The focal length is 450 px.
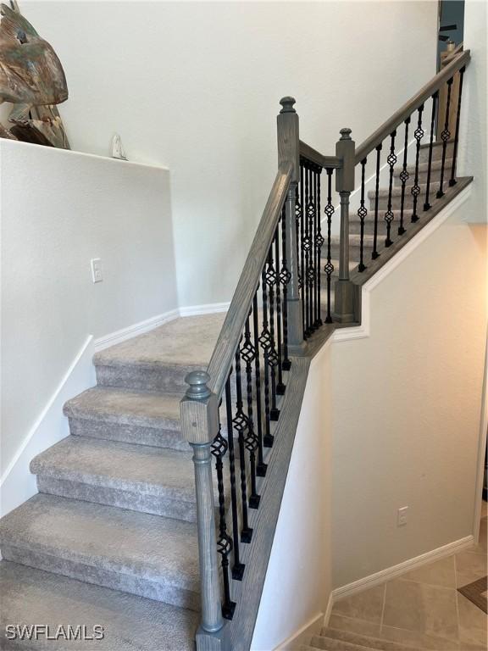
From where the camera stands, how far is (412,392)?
10.1 ft

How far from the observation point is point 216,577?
1.34 metres

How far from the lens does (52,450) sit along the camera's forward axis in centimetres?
223

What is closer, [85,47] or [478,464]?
[85,47]

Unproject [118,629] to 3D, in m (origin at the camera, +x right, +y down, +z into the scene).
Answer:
(-0.43, 1.04, 1.55)

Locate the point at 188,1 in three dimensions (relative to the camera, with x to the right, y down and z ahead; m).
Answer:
(-0.38, -2.23, 3.11)

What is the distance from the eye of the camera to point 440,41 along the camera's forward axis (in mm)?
4352

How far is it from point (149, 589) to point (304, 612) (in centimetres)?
107

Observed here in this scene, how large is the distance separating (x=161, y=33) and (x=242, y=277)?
8.17ft

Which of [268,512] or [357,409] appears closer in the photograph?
[268,512]

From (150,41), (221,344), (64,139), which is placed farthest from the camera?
(150,41)

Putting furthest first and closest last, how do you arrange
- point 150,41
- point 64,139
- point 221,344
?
point 150,41
point 64,139
point 221,344

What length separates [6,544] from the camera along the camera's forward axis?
1.91 metres

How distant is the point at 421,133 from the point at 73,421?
256cm

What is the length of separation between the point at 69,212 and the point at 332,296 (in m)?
1.67

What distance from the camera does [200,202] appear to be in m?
3.44

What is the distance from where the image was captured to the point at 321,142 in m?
3.67

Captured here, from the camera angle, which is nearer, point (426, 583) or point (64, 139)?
point (64, 139)

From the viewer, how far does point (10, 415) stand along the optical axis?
204 centimetres

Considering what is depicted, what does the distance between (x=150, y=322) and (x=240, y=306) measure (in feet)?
5.94

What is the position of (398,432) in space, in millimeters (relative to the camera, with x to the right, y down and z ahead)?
(1061, 736, 3102)

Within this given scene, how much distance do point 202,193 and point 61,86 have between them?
1.24 meters

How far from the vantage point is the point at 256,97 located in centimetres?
340
